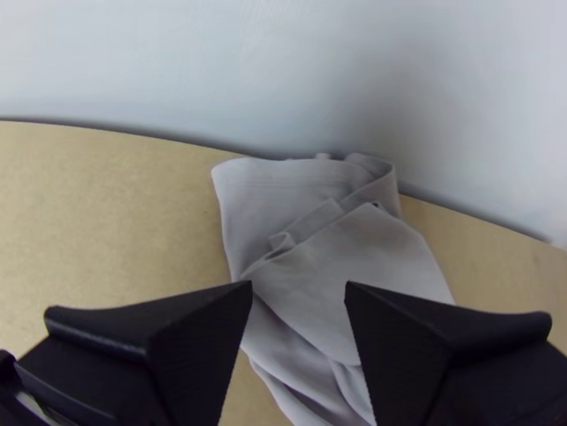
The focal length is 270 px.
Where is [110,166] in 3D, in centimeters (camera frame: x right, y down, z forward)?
(-11.3, -3.1, 15.0)

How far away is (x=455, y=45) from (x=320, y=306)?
0.179 meters

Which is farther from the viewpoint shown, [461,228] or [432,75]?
[461,228]

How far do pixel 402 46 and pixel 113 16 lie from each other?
0.574ft

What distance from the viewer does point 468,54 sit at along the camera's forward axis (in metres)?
0.125

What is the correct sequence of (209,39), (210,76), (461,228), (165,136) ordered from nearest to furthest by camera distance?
(209,39)
(210,76)
(165,136)
(461,228)

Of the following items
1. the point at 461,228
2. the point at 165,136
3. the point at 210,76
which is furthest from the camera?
the point at 461,228

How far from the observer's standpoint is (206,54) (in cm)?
14.0

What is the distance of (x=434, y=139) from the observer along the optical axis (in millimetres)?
204

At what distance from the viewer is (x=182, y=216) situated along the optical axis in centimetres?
15.4

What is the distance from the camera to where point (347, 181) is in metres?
0.185

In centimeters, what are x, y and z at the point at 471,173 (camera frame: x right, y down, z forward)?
(20.3, -4.4, 24.3)

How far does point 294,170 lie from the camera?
178mm

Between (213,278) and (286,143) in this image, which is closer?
(213,278)

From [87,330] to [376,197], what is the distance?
0.583 feet

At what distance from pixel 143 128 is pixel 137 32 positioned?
8.8cm

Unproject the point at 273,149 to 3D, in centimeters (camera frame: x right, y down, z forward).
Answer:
(-0.8, -5.2, 22.1)

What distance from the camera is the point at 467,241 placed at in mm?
233

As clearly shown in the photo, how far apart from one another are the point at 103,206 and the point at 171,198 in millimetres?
45

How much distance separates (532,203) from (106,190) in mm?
529

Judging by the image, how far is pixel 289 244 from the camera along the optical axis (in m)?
0.149

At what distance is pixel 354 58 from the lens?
0.472 feet

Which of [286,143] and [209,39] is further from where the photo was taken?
[286,143]
